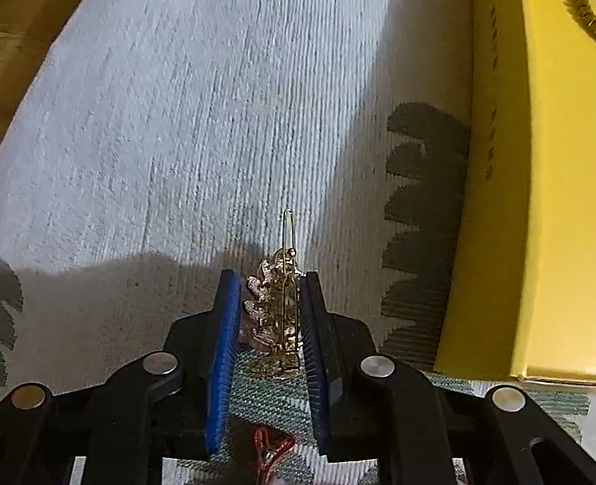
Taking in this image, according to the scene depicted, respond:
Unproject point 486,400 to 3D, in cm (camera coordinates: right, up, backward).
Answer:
(3.6, -3.1, -7.3)

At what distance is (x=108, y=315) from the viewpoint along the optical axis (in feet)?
0.475

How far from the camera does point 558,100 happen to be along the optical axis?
17.0 centimetres

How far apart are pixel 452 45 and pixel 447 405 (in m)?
0.151

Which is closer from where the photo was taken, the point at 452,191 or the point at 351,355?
the point at 351,355

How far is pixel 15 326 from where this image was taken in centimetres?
14.6

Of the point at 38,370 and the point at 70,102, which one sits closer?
the point at 38,370

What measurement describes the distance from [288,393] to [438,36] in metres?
0.155

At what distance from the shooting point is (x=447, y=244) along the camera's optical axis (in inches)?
5.94

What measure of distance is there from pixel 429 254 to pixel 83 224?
130 millimetres

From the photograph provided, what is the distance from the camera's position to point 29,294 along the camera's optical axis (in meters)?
0.149

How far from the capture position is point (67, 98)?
0.168 m

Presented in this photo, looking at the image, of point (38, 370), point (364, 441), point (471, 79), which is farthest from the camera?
point (471, 79)

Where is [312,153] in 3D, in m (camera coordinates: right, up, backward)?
(0.005, 0.032, -0.153)

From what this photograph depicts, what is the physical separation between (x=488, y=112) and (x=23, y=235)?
0.191 m

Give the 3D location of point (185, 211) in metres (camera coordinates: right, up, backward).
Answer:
(-0.040, 0.011, -0.150)

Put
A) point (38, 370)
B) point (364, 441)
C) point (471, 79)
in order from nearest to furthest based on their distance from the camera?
point (364, 441)
point (38, 370)
point (471, 79)

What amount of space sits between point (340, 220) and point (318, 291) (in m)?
0.042

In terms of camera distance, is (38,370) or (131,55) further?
(131,55)

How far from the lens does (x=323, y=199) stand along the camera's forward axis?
0.493 ft

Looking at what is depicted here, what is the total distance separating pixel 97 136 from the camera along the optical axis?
0.523 feet

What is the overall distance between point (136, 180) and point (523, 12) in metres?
0.155

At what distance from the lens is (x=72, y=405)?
0.073 meters
